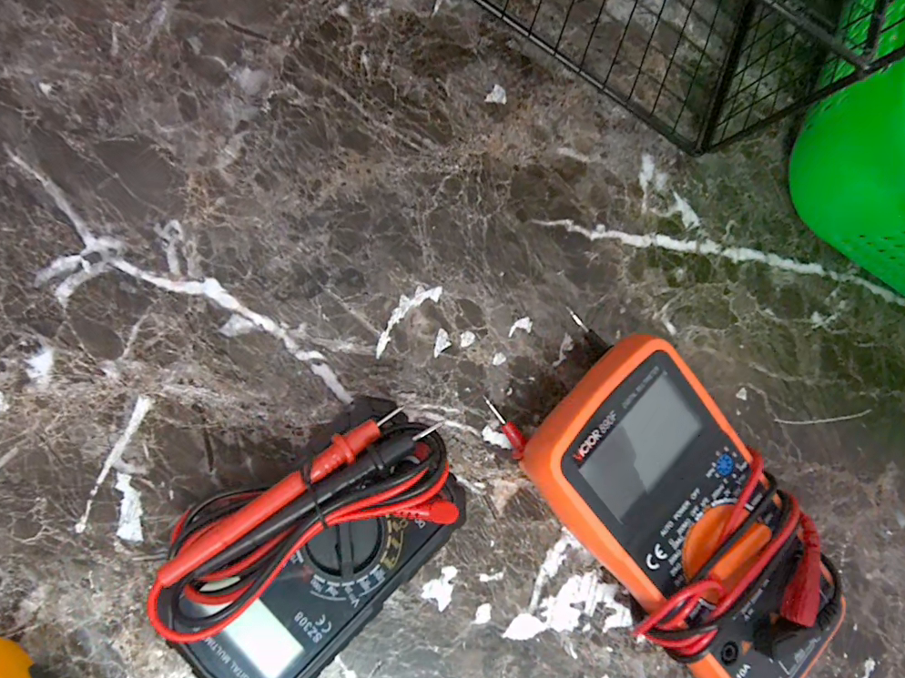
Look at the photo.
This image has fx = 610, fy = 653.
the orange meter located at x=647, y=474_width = 8.2 centimetres
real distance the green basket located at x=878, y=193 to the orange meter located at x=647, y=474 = 15.2 centimetres
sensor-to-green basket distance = 26.4 centimetres
